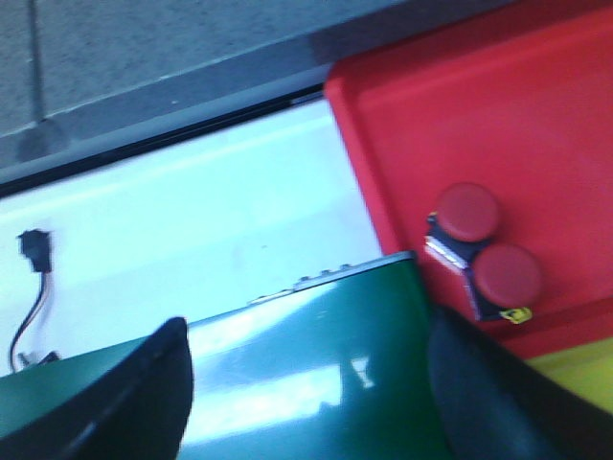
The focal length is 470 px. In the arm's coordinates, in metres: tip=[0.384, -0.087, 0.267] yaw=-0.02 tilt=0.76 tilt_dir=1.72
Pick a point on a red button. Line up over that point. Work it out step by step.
Red button: at (466, 208)
Spot straight below the gripper: (364, 386)
Offset right in the picture ≈ 0.070 m
Offset up in the picture ≈ 0.100 m
Picture right, in the arm's axes = (cos(yaw), sin(yaw)) = (cos(-0.02), sin(-0.02)) = (1.000, -0.020)
Picture up, in the arm's axes = (-sin(yaw), cos(yaw)) = (0.020, 1.000)
Move = offset right × picture right + offset up × picture up = 0.070 × (1.000, -0.020) + 0.100 × (0.020, 1.000) = (0.072, 0.099) m
Goal = tip + move = (0.384, -0.087) + (0.072, 0.099) = (0.456, 0.012) m
Distance to move = √(0.072² + 0.099²) = 0.122 m
Lined up before moving (within 0.02 m)? 0.122 ≥ 0.02, so no
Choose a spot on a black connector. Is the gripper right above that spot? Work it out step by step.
Black connector: at (34, 240)
Spot straight below the gripper: (364, 386)
Offset right in the picture ≈ -0.277 m
Offset up in the picture ≈ 0.130 m
Picture right, in the arm's axes = (cos(yaw), sin(yaw)) = (cos(-0.02), sin(-0.02)) = (1.000, -0.020)
Picture up, in the arm's axes = (-sin(yaw), cos(yaw)) = (0.020, 1.000)
Move = offset right × picture right + offset up × picture up = -0.277 × (1.000, -0.020) + 0.130 × (0.020, 1.000) = (-0.274, 0.136) m
Goal = tip + move = (0.384, -0.087) + (-0.274, 0.136) = (0.110, 0.049) m
Distance to move = √((-0.274)² + 0.136²) = 0.306 m
Lined up (within 0.02 m)? 0.306 ≥ 0.02, so no
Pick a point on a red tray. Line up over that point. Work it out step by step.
Red tray: at (496, 100)
Spot straight below the gripper: (364, 386)
Offset right in the picture ≈ 0.119 m
Offset up in the picture ≈ 0.220 m
Picture right, in the arm's axes = (cos(yaw), sin(yaw)) = (cos(-0.02), sin(-0.02)) = (1.000, -0.020)
Picture up, in the arm's axes = (-sin(yaw), cos(yaw)) = (0.020, 1.000)
Move = offset right × picture right + offset up × picture up = 0.119 × (1.000, -0.020) + 0.220 × (0.020, 1.000) = (0.123, 0.218) m
Goal = tip + move = (0.384, -0.087) + (0.123, 0.218) = (0.507, 0.131) m
Distance to move = √(0.123² + 0.218²) = 0.250 m
Lined up before moving (within 0.02 m)? 0.250 ≥ 0.02, so no
